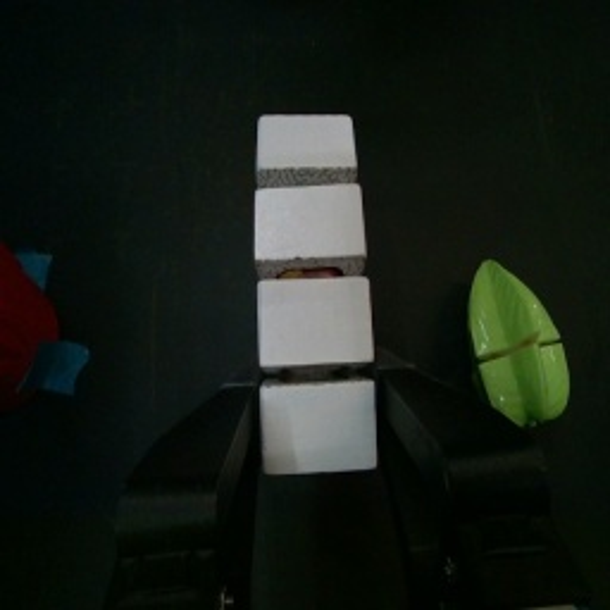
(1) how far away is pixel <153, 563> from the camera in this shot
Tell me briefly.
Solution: The camera is separated from pixel <153, 563> by 0.069 m.
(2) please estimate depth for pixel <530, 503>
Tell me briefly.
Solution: From the lens, pixel <530, 503> is about 0.073 m away.
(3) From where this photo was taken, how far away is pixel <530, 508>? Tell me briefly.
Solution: Looking through the camera, pixel <530, 508> is about 0.073 m away.
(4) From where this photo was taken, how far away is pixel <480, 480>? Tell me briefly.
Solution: Pixel <480, 480> sits 0.072 m from the camera.
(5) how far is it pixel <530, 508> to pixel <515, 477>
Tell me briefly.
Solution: Pixel <530, 508> and pixel <515, 477> sit about 0.006 m from each other.
